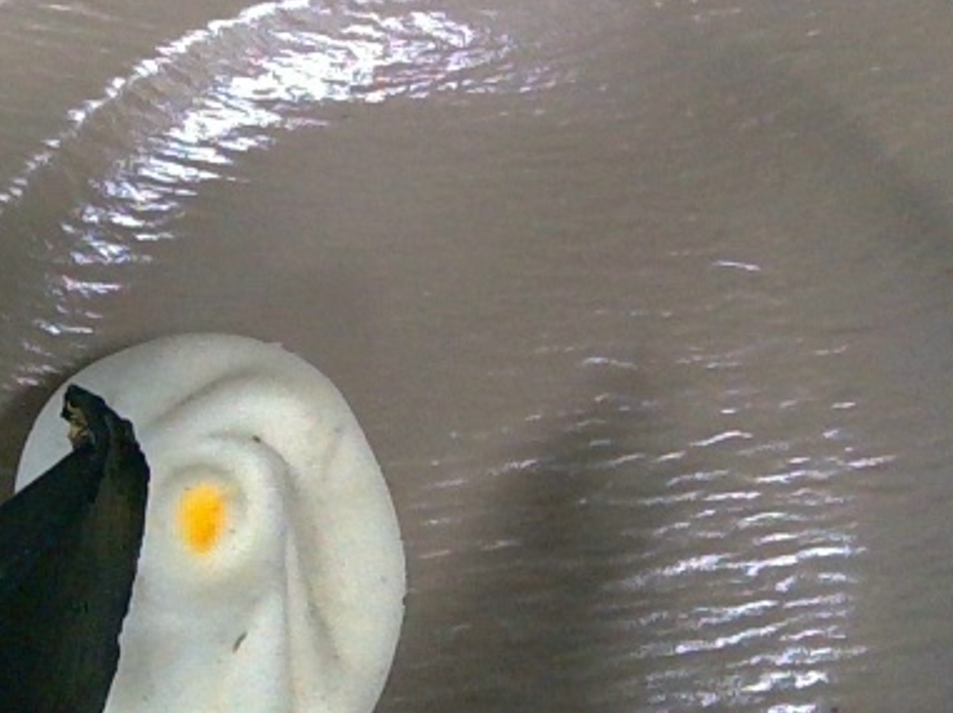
Query: If this photo were printed mirror-reversed across a two-page spread, which page would the cream-white pleated bun at [268, 591] be on, left or right? Return JSON.
Result: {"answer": "right"}
Query: If the left half of the photo were blacked out, could you still see the cream-white pleated bun at [268, 591]? Return JSON.
Result: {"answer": "no"}
Query: After spinning the image half a turn, is the plate at [674, 216] on the left-hand side? Return JSON.
Result: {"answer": "yes"}
